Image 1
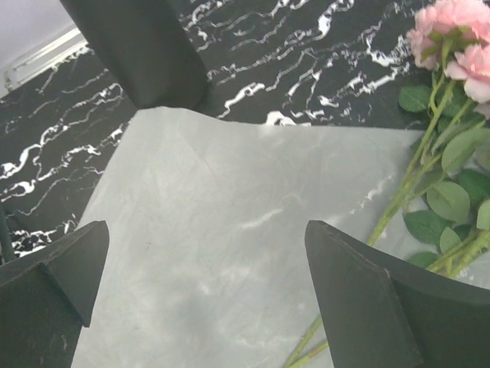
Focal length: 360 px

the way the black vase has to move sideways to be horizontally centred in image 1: right.
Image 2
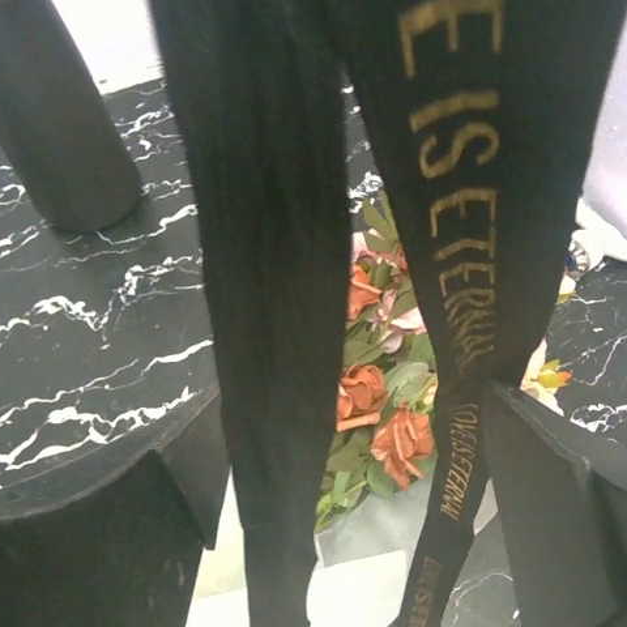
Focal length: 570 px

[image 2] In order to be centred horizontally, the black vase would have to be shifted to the right.
